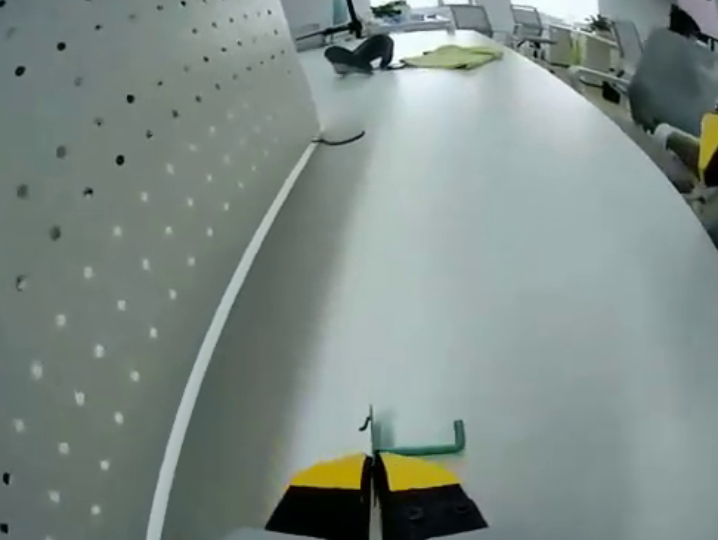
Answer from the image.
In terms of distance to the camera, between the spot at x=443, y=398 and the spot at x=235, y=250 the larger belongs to the spot at x=235, y=250.
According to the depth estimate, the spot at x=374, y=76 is 58.2 centimetres from the camera.
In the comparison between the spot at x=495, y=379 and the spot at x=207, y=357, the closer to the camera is the spot at x=495, y=379.
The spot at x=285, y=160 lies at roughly 29.1 centimetres from the camera.
